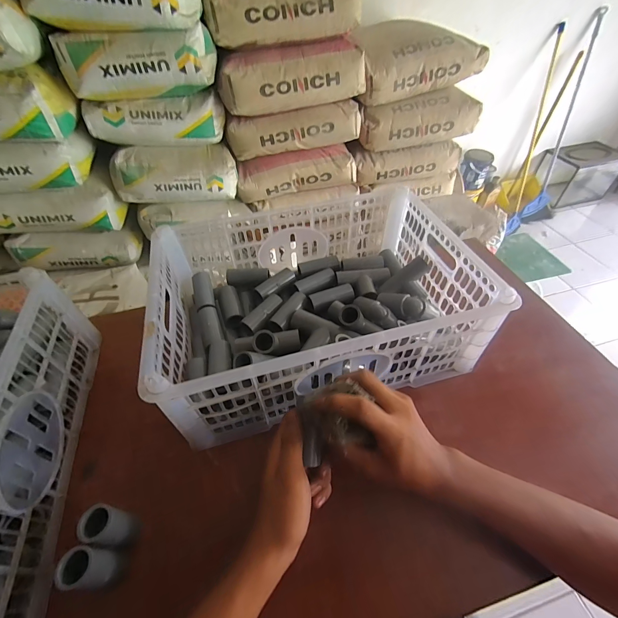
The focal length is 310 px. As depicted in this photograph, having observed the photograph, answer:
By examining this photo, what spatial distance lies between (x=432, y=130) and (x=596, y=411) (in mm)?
970

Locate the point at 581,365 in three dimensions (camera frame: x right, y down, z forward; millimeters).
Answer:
(403, 83, 456)

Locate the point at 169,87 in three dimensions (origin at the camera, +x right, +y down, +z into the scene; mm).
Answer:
(-355, -563, 785)

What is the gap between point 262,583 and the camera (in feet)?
0.85

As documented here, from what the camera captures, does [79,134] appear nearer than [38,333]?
No

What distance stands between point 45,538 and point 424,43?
1.35 meters

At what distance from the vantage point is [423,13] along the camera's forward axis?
1311mm

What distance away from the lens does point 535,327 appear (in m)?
0.50

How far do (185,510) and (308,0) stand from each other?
109.0cm

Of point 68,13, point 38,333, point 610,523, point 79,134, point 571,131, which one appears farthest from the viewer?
point 571,131

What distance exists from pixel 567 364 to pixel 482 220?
58.5 centimetres

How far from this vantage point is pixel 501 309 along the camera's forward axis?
34.5 centimetres

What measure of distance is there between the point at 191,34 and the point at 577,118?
234.5 cm

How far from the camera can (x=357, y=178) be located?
1109 mm

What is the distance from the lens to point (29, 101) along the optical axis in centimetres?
69.0

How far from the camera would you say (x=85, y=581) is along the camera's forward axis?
0.25 m

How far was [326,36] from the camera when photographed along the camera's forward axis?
83.4cm

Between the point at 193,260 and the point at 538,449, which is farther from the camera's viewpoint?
the point at 193,260

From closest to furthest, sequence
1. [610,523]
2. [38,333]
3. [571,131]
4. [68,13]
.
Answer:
[610,523] → [38,333] → [68,13] → [571,131]

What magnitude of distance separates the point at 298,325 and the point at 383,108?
0.93 m

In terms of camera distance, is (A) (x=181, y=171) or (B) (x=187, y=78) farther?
(A) (x=181, y=171)

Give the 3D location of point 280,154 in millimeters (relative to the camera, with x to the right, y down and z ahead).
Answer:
(-89, -489, 979)

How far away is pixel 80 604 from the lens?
0.910 feet
